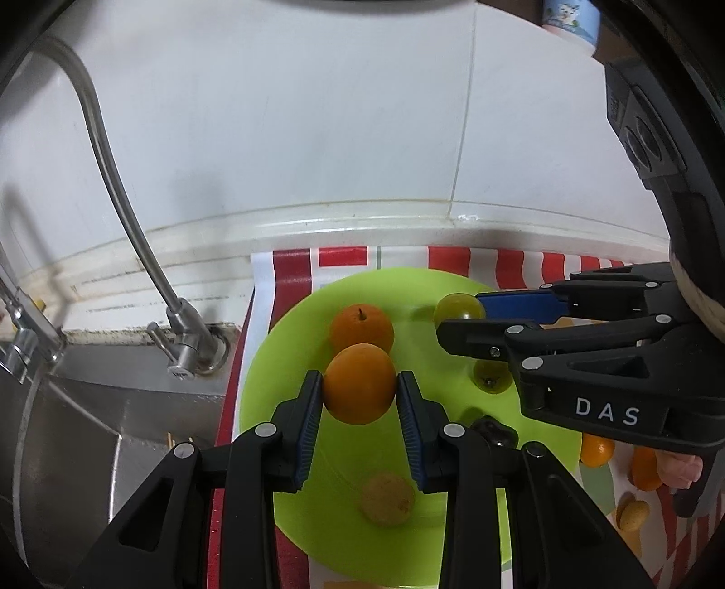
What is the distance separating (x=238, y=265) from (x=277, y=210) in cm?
6.2

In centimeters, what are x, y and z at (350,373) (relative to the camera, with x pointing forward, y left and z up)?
(10.6, 0.3, -2.5)

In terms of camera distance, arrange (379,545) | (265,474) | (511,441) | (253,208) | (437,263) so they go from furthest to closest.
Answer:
(437,263) > (253,208) > (511,441) > (379,545) > (265,474)

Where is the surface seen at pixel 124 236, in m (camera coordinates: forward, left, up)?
(0.206, 0.243, 0.074)

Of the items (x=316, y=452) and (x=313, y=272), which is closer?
(x=316, y=452)

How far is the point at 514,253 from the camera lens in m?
0.244

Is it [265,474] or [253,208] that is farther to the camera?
[253,208]

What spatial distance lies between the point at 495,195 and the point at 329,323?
0.616 feet

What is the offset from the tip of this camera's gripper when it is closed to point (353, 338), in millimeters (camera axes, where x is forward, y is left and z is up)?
(32, 3, 17)

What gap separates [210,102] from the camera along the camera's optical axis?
13.9cm

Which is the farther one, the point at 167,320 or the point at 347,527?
the point at 167,320

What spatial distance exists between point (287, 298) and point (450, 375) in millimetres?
144

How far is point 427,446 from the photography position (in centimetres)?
7.1

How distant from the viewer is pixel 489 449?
0.064 meters

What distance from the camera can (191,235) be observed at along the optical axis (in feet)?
0.712

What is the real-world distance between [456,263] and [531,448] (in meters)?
0.200

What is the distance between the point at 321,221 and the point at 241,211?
2.82 inches

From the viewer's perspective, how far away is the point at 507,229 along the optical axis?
0.234 metres

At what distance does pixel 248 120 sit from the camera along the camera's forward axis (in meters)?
0.157

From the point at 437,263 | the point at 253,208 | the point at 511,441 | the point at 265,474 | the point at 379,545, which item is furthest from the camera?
the point at 437,263

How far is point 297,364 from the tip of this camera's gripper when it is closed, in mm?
55

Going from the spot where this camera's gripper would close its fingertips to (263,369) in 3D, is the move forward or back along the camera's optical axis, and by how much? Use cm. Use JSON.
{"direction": "forward", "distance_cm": 3.1}

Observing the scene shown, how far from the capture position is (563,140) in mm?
171

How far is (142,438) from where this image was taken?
0.154 meters

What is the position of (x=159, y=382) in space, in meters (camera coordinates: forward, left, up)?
(0.189, 0.172, -0.064)

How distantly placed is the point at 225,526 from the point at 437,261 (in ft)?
0.780

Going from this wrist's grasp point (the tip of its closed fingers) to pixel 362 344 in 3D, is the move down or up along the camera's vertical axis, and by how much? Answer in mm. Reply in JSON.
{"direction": "up", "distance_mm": 19}
